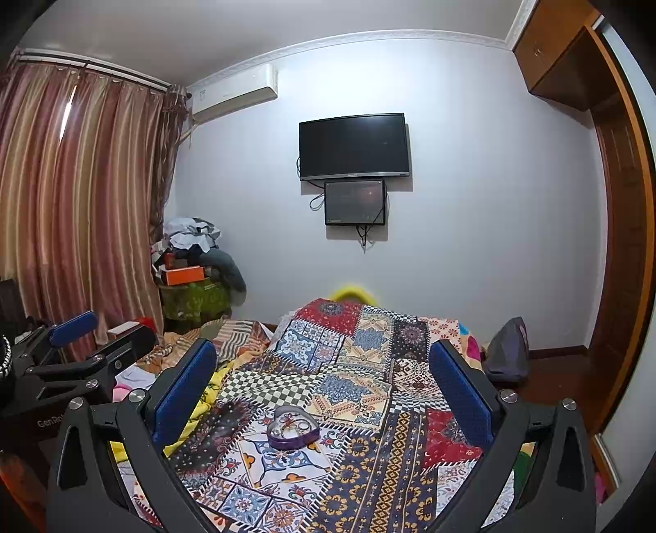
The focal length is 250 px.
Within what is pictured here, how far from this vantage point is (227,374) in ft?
2.193

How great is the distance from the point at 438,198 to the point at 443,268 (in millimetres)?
462

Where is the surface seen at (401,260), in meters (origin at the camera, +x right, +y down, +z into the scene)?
(0.537, -0.067, 1.614)

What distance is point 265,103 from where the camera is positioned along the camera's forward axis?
1700 millimetres

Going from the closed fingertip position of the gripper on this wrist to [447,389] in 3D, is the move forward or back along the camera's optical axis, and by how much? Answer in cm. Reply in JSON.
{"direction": "back", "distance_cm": 3.2}

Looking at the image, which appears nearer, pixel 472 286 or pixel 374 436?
pixel 374 436

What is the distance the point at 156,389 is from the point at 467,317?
72.36 inches

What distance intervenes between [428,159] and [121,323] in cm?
250.8

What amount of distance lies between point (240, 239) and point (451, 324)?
164.1cm

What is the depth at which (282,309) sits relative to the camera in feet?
6.421

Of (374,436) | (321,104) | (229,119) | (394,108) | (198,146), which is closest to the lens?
(374,436)

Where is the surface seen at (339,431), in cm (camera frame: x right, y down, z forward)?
(4.0, 32.0, 43.1)

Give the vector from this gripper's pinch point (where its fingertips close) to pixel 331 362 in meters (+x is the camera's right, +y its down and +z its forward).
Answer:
(0.038, 0.271, 0.689)

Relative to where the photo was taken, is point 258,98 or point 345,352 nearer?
point 345,352

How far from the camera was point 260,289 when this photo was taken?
198.2 centimetres

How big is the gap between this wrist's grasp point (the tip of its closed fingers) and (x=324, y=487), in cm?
35.8

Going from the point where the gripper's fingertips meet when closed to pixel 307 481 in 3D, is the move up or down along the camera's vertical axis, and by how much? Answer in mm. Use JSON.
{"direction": "down", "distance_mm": 312}

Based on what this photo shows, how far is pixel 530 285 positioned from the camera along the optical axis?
1.327 meters

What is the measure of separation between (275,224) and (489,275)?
61.92 inches

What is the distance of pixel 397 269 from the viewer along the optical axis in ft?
5.357

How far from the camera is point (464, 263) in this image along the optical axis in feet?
4.844

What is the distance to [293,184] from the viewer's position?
5.745ft

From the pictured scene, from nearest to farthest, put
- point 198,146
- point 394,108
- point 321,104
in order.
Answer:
point 394,108
point 321,104
point 198,146

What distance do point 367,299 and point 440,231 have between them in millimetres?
680

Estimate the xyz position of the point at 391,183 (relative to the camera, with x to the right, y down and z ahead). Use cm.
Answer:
(46.9, -57.4, 154.0)

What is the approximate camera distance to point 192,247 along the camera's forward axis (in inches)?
66.14

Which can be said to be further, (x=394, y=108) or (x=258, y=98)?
(x=258, y=98)
